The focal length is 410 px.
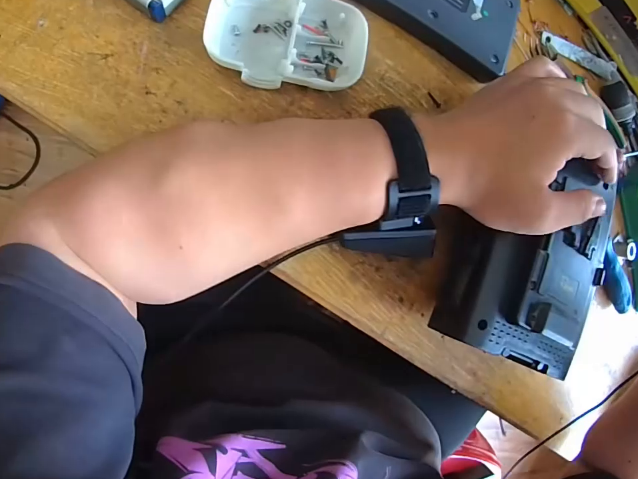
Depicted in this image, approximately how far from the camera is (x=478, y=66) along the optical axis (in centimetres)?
32.7

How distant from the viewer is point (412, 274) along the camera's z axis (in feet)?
1.12

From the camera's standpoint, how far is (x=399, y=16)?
0.31 meters

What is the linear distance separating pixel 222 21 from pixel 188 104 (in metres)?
0.07

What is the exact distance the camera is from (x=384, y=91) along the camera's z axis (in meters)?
0.33

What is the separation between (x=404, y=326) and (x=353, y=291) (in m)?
0.06

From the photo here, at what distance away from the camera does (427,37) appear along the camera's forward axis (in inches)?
12.65

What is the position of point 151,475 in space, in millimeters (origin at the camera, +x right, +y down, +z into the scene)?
(-97, 149, 209)

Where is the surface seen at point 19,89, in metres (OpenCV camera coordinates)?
(-0.237, -0.126, 0.252)

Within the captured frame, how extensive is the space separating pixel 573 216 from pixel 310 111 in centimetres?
21.1

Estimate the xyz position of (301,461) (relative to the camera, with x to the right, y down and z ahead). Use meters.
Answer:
(-0.006, 0.171, 0.284)

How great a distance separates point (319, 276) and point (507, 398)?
0.25 m

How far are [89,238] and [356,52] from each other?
0.775 feet

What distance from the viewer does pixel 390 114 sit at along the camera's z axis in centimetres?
25.1

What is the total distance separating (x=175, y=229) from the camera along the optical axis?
21.6cm

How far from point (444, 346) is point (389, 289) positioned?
0.266 feet

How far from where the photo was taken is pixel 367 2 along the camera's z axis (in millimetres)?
311

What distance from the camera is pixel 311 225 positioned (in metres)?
0.25
